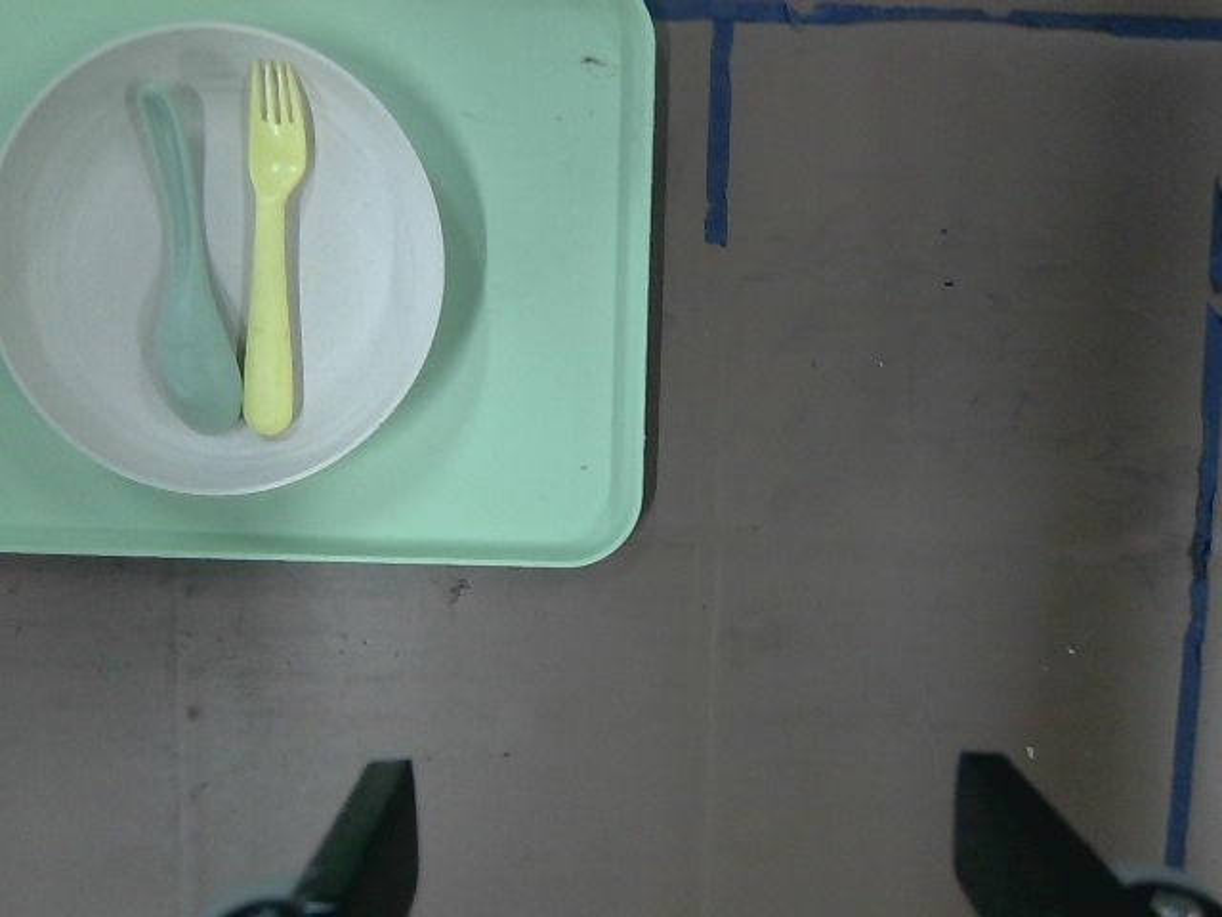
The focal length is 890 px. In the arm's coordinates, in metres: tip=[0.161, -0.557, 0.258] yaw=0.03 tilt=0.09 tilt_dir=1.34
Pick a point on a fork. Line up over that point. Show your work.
Fork: pixel (277, 153)
Going straight down, the gripper lands at: (633, 576)
Gap right in the image ≈ -0.152 m
Gap up in the image ≈ 0.193 m
Image right, in the arm's axes = (cos(yaw), sin(yaw)) = (cos(0.03), sin(0.03)) = (1.000, 0.030)
Image up, in the arm's axes = (-sin(yaw), cos(yaw)) = (-0.030, 1.000)
Move = gap right * image right + gap up * image up = -0.152 * (1.000, 0.030) + 0.193 * (-0.030, 1.000) = (-0.158, 0.188) m
New position = tip + move = (0.161, -0.557) + (-0.158, 0.188) = (0.003, -0.369) m
Distance to move = sqrt((-0.158)^2 + 0.188^2) = 0.246 m
Lined up before moving (within 0.02 m)? 0.246 >= 0.02, so no
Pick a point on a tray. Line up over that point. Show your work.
Tray: pixel (506, 459)
Going straight down, the gripper lands at: (633, 576)
Gap right in the image ≈ -0.057 m
Gap up in the image ≈ 0.057 m
Image right, in the arm's axes = (cos(yaw), sin(yaw)) = (cos(0.03), sin(0.03)) = (1.000, 0.030)
Image up, in the arm's axes = (-sin(yaw), cos(yaw)) = (-0.030, 1.000)
Move = gap right * image right + gap up * image up = -0.057 * (1.000, 0.030) + 0.057 * (-0.030, 1.000) = (-0.059, 0.055) m
New position = tip + move = (0.161, -0.557) + (-0.059, 0.055) = (0.102, -0.502) m
Distance to move = sqrt((-0.059)^2 + 0.055^2) = 0.081 m
Lined up before moving (within 0.02 m)? 0.081 >= 0.02, so no
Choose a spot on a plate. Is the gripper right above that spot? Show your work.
Plate: pixel (83, 243)
Going straight down, the gripper lands at: (633, 576)
Gap right in the image ≈ -0.244 m
Gap up in the image ≈ 0.157 m
Image right, in the arm's axes = (cos(yaw), sin(yaw)) = (cos(0.03), sin(0.03)) = (1.000, 0.030)
Image up, in the arm's axes = (-sin(yaw), cos(yaw)) = (-0.030, 1.000)
Move = gap right * image right + gap up * image up = -0.244 * (1.000, 0.030) + 0.157 * (-0.030, 1.000) = (-0.249, 0.150) m
New position = tip + move = (0.161, -0.557) + (-0.249, 0.150) = (-0.088, -0.407) m
Distance to move = sqrt((-0.249)^2 + 0.150^2) = 0.291 m
Lined up (within 0.02 m)? 0.291 >= 0.02, so no
